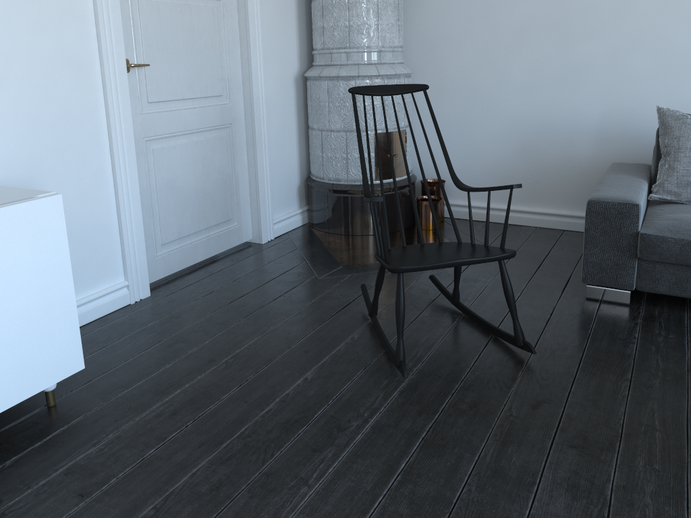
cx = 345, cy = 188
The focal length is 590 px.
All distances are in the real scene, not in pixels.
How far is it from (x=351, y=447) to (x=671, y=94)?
2820 mm

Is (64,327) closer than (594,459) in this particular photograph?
No

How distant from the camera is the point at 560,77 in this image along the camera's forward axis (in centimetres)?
370

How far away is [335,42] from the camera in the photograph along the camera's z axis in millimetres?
3715

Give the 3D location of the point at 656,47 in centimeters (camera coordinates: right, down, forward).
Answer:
(179, -81, 342)

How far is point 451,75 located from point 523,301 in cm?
182

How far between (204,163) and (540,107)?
83.5 inches

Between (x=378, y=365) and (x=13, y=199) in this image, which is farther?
(x=13, y=199)

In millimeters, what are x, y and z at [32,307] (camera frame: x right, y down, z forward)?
(-971, 369, 1840)

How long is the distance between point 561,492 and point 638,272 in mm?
1362

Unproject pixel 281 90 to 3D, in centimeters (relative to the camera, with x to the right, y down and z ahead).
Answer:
(-42, -63, 384)

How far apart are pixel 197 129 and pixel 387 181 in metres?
1.26

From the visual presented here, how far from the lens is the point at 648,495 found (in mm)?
1535

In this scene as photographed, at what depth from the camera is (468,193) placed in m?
2.52

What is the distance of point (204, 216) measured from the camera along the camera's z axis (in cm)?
338

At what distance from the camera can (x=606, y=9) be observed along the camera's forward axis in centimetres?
350

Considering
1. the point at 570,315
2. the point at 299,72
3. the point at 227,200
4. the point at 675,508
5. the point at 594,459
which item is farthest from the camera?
the point at 299,72

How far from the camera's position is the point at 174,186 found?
3.16 m

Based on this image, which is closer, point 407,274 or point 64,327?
point 64,327

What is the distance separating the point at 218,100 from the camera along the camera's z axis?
11.2 feet

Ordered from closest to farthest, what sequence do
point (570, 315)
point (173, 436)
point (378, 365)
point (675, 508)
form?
point (675, 508), point (173, 436), point (378, 365), point (570, 315)

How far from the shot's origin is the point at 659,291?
259 cm

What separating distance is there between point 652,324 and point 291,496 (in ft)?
5.63
